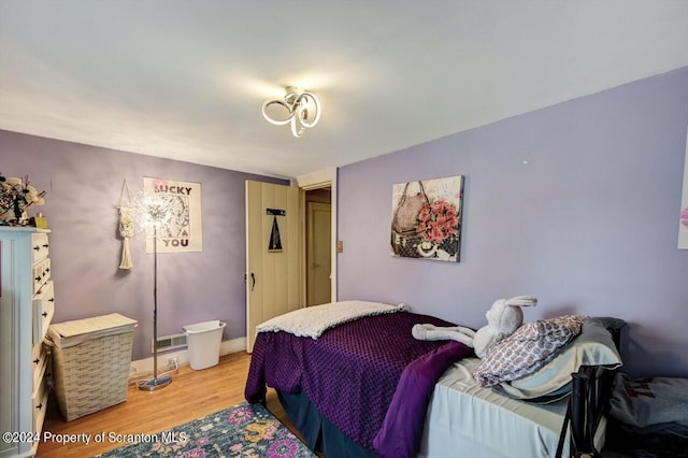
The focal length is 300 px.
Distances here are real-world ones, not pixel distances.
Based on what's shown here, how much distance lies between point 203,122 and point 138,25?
999 mm

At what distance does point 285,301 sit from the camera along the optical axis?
3.71 meters

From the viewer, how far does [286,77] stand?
60.1 inches

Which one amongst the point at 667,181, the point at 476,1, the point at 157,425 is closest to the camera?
the point at 476,1

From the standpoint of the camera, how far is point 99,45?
4.14ft

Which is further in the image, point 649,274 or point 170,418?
point 170,418

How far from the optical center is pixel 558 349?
1.21m

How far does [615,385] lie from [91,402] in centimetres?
338

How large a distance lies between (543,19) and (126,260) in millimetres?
3414

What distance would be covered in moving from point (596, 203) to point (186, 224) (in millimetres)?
3467

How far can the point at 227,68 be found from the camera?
144 cm

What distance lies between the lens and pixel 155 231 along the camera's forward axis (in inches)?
109

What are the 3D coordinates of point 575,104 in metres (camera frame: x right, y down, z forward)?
(1.36, -0.73, 1.75)

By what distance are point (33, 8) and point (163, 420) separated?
248 centimetres

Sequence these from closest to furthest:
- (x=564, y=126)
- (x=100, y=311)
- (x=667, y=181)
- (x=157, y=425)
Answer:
(x=667, y=181) < (x=564, y=126) < (x=157, y=425) < (x=100, y=311)

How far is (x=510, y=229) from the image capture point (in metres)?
2.04

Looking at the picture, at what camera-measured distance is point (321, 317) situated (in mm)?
2334

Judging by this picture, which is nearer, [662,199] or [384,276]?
[662,199]

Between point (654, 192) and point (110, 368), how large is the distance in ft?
12.3

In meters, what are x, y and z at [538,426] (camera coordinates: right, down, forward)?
(0.72, 0.73, 1.10)

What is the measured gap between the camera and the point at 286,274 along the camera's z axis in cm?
373

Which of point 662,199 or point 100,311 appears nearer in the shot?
point 662,199

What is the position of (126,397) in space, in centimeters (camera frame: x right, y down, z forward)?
(-179, 139, 246)
